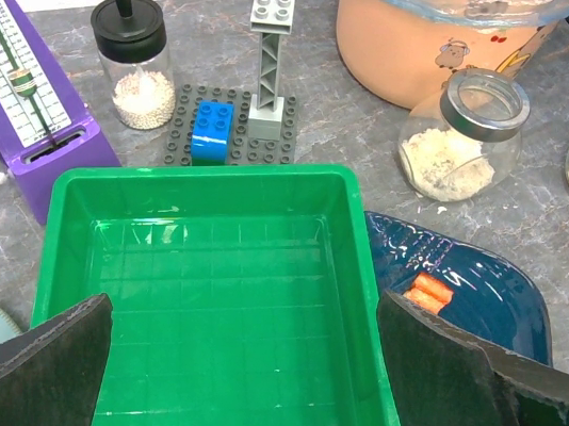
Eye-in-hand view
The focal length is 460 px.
Prompt: From the camera's view, which way should the silver-lidded jar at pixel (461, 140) not be slid if it is meant to get closer to the black lid sideways: left or right?
Response: Right.

Prompt: Cropping away the lower part of the picture bit by bit, which of the black lid or the cap at pixel (484, 102) is the last to remain?
Response: The black lid.

Prompt: Would turning the camera left reduce the error in centring the silver-lidded jar?
Response: No.

Prompt: To push the cap at pixel (484, 102) away from the black lid, which side of the cap at pixel (484, 102) does my hand go on, left or right, from the camera's view?
Response: Left.

Prompt: Scanning the photo from top to bottom, which of the black lid or the cap at pixel (484, 102) would you reach first?
Response: The black lid.

Prompt: To push the cap at pixel (484, 102) off the farther of the photo's left and right edges, which side of it do I poke, left or right?
Response: Right.

